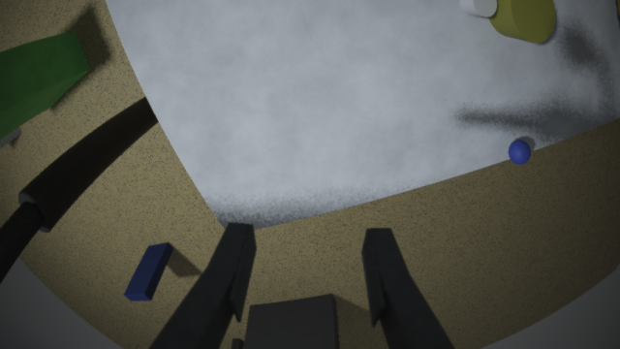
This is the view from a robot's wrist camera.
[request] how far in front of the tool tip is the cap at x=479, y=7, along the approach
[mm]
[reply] 123
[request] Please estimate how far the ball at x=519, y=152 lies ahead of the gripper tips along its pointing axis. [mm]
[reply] 127
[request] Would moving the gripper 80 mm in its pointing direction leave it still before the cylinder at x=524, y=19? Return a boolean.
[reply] true
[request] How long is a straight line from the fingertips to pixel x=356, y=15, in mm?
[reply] 170
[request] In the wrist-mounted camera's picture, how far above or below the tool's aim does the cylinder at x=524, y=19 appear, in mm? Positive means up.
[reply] 108
